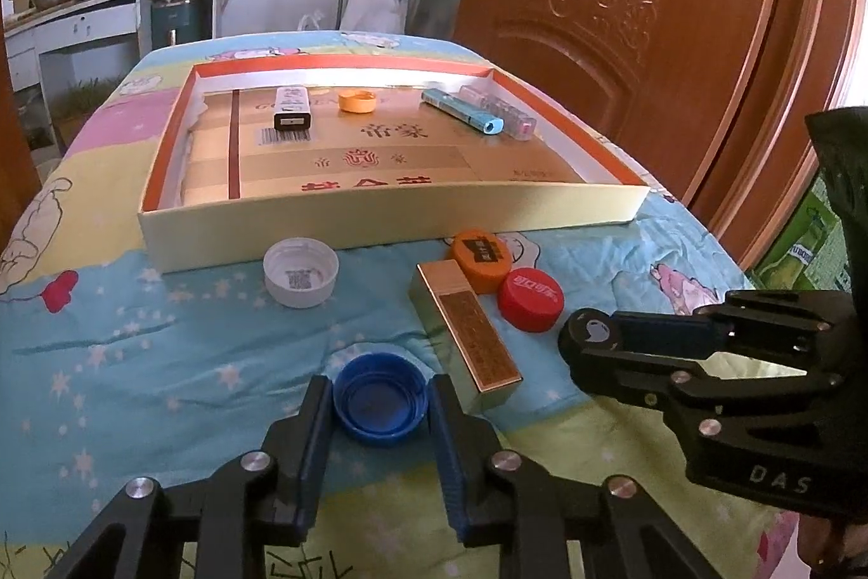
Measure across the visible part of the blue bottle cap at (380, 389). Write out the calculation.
Actual size: about 3.1 cm
Edge pixels: (380, 352), (380, 445)
Apparent size = 445 - 352 = 93 px
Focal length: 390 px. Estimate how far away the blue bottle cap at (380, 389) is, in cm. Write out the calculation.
Distance from the camera = focal length * actual size / apparent size = 390 * 3.1 / 93 = 13.0 cm
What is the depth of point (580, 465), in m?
0.119
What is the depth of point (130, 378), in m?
0.116
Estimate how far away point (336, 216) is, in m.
0.162
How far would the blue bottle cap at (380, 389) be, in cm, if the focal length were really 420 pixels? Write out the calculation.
Distance from the camera = focal length * actual size / apparent size = 420 * 3.1 / 93 = 14.0 cm
